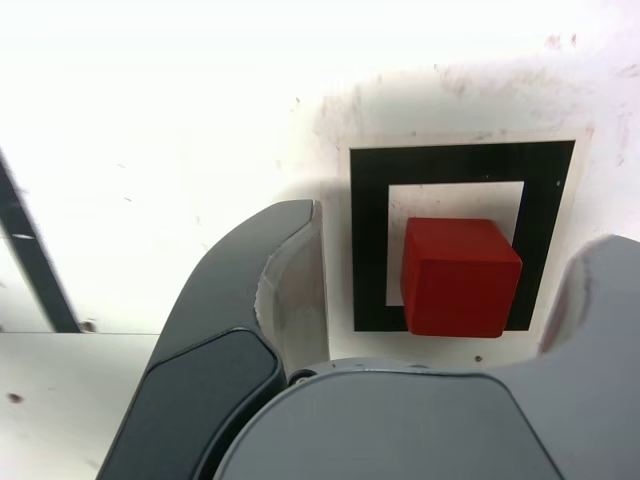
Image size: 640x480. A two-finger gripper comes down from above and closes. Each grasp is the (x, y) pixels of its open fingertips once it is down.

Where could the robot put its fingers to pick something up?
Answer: [[369, 254], [521, 281]]

